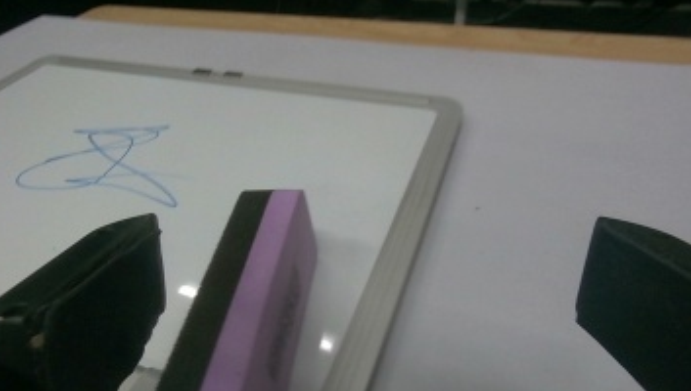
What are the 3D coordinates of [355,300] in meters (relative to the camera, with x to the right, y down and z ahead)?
(0.005, 0.051, 0.205)

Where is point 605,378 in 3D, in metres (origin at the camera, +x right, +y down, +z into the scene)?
(0.105, 0.074, 0.174)

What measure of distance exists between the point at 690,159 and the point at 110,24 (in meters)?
0.616

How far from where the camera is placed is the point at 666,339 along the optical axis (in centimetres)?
7.1

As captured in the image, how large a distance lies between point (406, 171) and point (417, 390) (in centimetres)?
13.4

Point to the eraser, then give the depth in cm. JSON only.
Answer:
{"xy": [249, 309], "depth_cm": 14.2}

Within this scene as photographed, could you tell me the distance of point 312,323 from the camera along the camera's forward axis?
0.198m

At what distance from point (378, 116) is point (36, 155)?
265mm

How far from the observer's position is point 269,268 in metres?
0.154

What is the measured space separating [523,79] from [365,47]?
15.0cm

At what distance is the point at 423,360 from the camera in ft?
0.607

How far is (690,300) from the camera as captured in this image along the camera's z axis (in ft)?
0.220

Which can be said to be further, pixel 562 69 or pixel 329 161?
pixel 562 69

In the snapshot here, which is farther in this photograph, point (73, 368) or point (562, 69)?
point (562, 69)

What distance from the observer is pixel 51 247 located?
9.68 inches

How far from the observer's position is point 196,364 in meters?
0.129

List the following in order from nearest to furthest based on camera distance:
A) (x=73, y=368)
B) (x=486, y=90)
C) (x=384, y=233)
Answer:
1. (x=73, y=368)
2. (x=384, y=233)
3. (x=486, y=90)

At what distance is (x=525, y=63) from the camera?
1.192 ft
